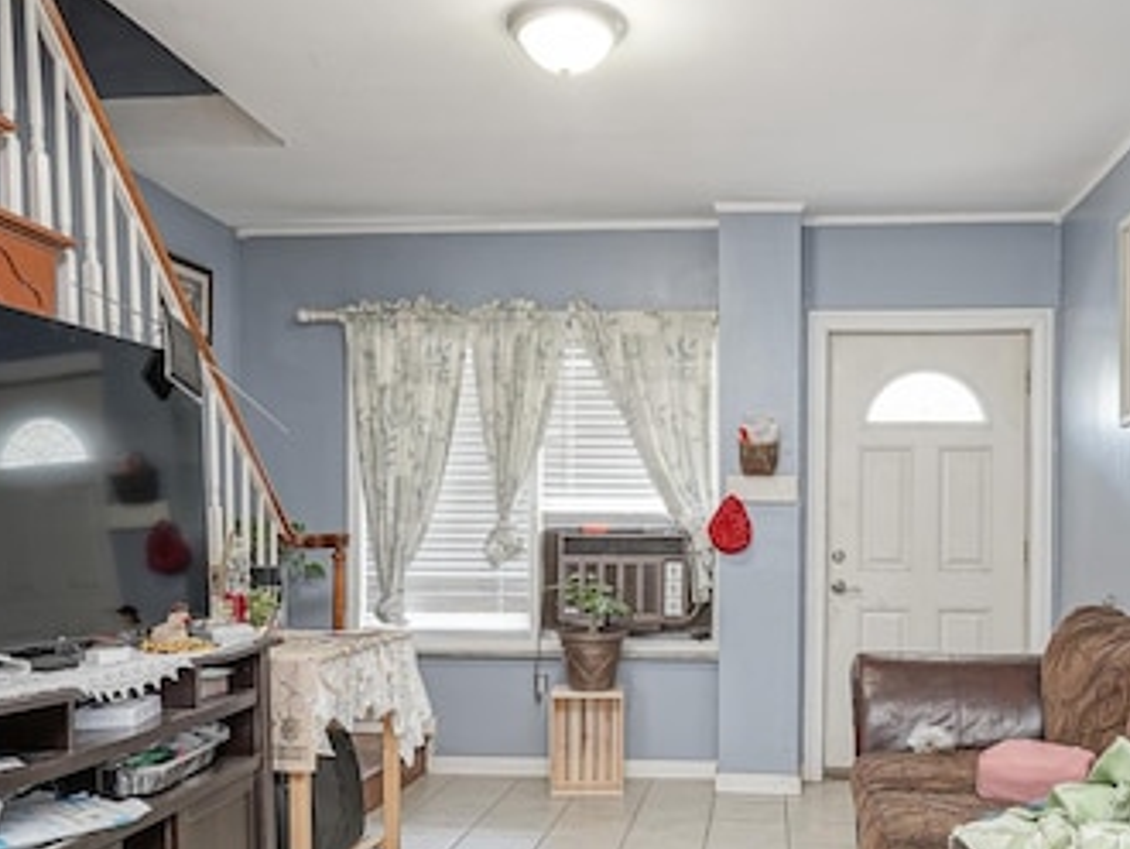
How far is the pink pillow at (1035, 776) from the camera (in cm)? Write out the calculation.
Edge pixels: (975, 770), (1090, 770)
True size ~ 28.6 cm
Size in pixels = 1090 - 975 = 115 px
Focal length ~ 1190 px
Distance = focal length * true size / size in pixels = 1190 * 28.6 / 115 = 295.9 cm
